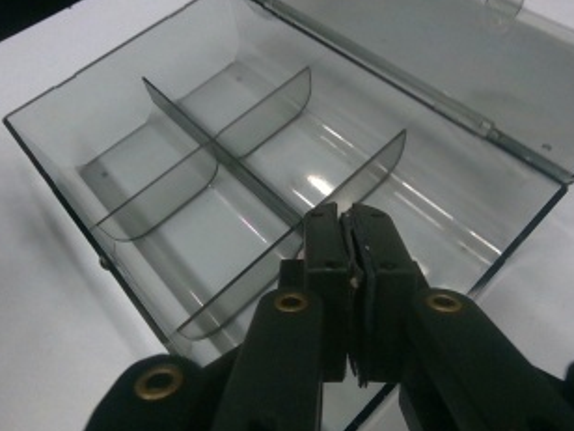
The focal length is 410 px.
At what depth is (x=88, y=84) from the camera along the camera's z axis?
191mm

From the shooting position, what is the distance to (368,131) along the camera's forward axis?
0.195 m

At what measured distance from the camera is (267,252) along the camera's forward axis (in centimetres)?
15.1

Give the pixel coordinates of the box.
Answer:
[140, 181]

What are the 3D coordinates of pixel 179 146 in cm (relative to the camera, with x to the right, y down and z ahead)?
(-5.5, -3.5, 20.9)

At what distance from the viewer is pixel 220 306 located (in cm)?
14.9

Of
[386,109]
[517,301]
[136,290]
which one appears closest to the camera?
[517,301]

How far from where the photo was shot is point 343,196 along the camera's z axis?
167mm

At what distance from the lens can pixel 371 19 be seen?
0.241 m

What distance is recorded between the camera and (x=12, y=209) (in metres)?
0.206

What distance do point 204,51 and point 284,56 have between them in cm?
4.4

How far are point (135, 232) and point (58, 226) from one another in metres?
0.045

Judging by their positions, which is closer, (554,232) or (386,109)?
(554,232)

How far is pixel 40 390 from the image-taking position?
0.160m

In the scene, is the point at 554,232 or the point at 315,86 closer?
the point at 554,232

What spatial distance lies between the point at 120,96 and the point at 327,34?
0.106 m

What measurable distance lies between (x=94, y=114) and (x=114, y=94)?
14mm

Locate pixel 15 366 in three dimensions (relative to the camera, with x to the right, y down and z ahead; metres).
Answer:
(-0.109, 0.061, 0.167)
